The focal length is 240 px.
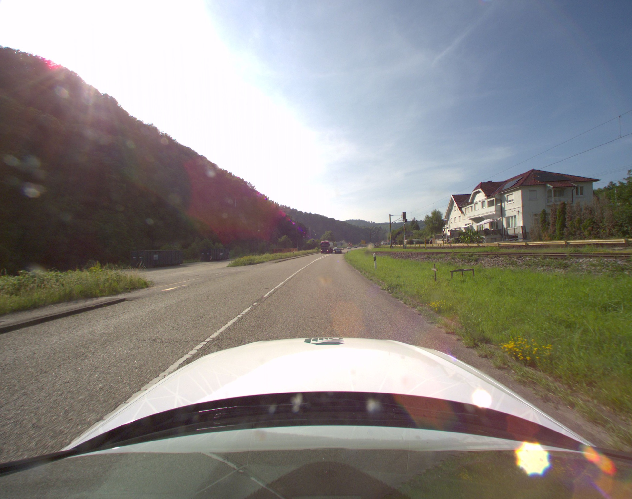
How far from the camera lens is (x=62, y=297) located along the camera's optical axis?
7008 mm

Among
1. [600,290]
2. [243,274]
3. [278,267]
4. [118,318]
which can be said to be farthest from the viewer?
[278,267]

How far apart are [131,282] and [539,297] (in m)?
13.5

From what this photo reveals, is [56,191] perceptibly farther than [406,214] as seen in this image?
Yes

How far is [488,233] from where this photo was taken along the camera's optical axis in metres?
40.8

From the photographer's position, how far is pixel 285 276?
13771mm

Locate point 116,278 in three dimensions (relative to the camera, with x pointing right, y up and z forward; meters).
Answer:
(-8.10, -1.18, 9.41)

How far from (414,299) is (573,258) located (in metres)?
6.78

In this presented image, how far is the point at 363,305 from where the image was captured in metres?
6.32

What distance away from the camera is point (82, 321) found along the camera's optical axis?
5.13 m

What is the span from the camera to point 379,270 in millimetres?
12969

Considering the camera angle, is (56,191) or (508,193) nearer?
(508,193)

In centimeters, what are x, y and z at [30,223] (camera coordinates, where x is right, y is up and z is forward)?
(-7577, 641, 6186)

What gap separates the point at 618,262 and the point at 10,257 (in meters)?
91.0

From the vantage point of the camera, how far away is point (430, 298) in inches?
238

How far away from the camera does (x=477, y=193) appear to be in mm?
46091

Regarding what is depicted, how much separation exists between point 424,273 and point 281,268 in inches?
460

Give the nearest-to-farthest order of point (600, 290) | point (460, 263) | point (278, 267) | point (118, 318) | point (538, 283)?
1. point (600, 290)
2. point (118, 318)
3. point (538, 283)
4. point (460, 263)
5. point (278, 267)

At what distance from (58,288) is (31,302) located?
1.05 meters

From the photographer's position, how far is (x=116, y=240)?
242ft

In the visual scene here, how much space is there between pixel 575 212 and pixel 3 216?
10741cm

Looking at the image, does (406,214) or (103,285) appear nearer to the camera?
(103,285)

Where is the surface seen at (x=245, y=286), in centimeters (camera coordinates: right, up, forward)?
(-319, -161, 1007)
